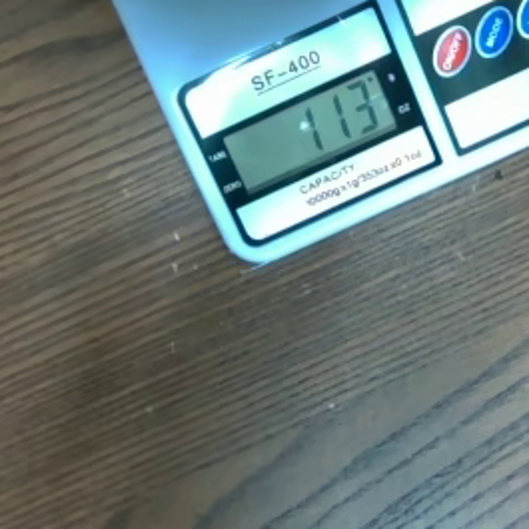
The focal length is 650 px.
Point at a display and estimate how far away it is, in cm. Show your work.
Pixel: (344, 116)
Edges: (236, 166), (383, 98)
Apparent size = √((383 − 236)² + (166 − 98)²) = 162 px
Real size ≈ 5.1 cm
Distance from the camera = focal length × real size / apparent size = 650 × 5.1 / 162 = 20.5 cm
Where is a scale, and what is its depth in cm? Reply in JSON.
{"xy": [366, 66], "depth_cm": 20.3}
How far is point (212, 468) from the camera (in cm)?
22.9
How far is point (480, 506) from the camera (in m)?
0.229
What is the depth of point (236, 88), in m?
0.203
